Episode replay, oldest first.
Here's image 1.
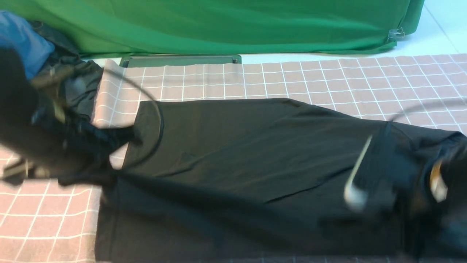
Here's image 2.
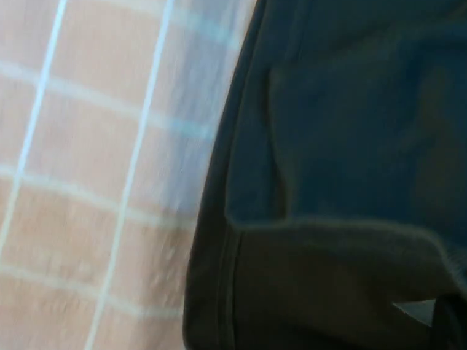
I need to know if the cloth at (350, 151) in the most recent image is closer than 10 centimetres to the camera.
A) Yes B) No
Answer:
B
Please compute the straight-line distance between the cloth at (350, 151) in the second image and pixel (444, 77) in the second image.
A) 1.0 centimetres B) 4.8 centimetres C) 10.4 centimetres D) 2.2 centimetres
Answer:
B
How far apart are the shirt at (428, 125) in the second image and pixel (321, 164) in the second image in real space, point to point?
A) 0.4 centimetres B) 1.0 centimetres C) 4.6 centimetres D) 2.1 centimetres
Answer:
C
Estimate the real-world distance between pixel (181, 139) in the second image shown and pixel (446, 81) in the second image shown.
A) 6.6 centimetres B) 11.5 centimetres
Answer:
B
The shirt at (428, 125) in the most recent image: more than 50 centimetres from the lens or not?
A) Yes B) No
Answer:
B
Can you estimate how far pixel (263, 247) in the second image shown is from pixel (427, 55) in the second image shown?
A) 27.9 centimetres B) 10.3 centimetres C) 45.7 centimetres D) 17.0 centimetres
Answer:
B
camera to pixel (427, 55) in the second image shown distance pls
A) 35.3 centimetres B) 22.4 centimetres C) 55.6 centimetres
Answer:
B
